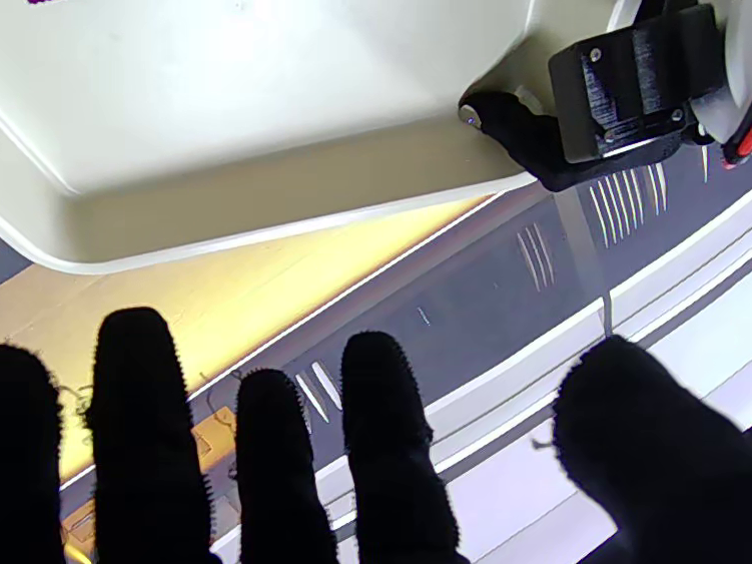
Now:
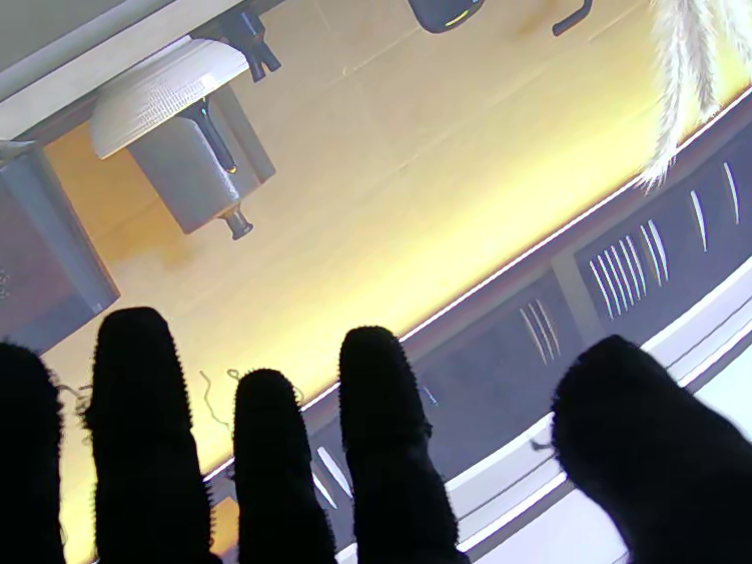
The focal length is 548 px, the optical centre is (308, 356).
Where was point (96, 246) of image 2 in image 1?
hidden
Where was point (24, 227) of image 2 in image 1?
hidden
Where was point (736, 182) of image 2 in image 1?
hidden
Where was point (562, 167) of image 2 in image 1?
hidden
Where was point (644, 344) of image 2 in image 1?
[635, 275]
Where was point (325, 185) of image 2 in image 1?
hidden
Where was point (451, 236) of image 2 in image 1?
hidden
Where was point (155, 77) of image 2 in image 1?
out of view
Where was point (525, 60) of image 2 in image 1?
out of view
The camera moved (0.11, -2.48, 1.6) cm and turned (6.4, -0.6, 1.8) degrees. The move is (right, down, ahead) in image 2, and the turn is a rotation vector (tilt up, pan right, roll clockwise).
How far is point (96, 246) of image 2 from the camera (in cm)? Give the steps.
Same point in image 1: hidden, so can't triangulate
Depth ≈ 47.4 cm
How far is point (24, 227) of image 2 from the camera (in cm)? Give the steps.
Same point in image 1: hidden, so can't triangulate
Depth ≈ 45.1 cm
